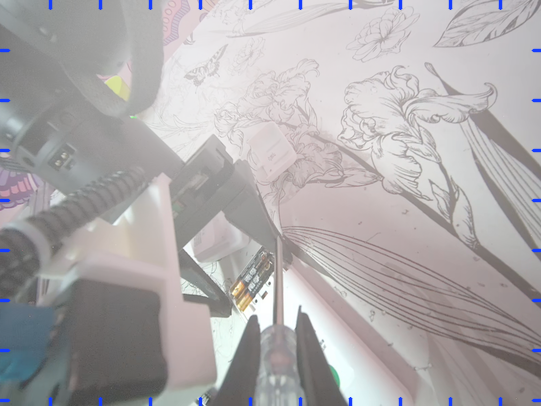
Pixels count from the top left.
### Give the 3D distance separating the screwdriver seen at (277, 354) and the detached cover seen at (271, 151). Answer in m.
Approx. 0.183 m.

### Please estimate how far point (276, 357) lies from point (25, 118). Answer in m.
Approx. 0.138 m.

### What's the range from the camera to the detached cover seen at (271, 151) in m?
Approx. 0.230 m.

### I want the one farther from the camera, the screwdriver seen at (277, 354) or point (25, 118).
Point (25, 118).

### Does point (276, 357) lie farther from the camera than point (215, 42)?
No.

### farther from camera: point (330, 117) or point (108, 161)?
Point (330, 117).

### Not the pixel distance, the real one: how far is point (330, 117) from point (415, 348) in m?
Approx. 0.178 m.

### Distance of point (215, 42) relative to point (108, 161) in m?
Approx. 0.350 m.

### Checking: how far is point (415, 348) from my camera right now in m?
Approx. 0.131 m.

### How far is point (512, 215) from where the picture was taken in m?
Approx. 0.129 m.

